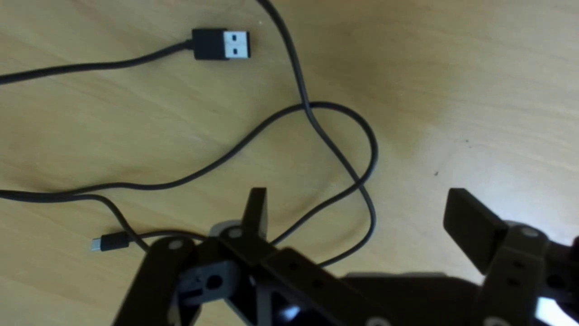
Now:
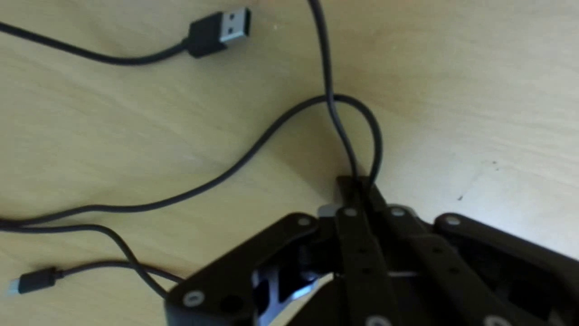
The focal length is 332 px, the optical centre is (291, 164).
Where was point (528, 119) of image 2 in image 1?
[498, 101]
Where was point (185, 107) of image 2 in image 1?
[189, 95]
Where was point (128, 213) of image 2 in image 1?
[146, 186]
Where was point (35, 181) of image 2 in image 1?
[68, 159]
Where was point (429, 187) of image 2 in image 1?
[408, 163]
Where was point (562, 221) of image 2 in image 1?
[532, 194]
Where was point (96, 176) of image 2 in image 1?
[118, 155]
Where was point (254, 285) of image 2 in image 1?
on the gripper
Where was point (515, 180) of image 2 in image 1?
[487, 157]
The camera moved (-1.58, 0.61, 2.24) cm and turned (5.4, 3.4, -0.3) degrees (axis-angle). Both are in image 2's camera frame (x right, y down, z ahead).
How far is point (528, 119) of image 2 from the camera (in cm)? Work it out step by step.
In image 1: (498, 101)
Lens distortion: small
Corrected for the turn = (498, 101) rotated by (-5.4, -3.4, 0.3) degrees = (469, 135)
Disparity in x = 469 - 528 = -59 px
Pixels from centre = 469 - 291 = 178 px
Depth = (focal length * move right - pixels from centre * move ahead) / disparity = (332 * (-1.58) - 178 * 2.24) / (-59) = (-524.56 - 398.72) / (-59) = -923.28 / (-59) = 15.6 cm
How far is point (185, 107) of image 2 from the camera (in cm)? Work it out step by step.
In image 1: (189, 95)
Lens distortion: small
Corrected for the turn = (189, 95) rotated by (-5.4, -3.4, 0.3) degrees = (169, 125)
Disparity in y = 125 - 107 = 18 px
Pixels from centre = 125 - 164 = -39 px
Depth = (focal length * move down - pixels from centre * move ahead) / disparity = (332 * 0.61 - (-39) * 2.24) / 18 = (202.52 - (-87.36)) / 18 = 289.88 / 18 = 16.1 cm
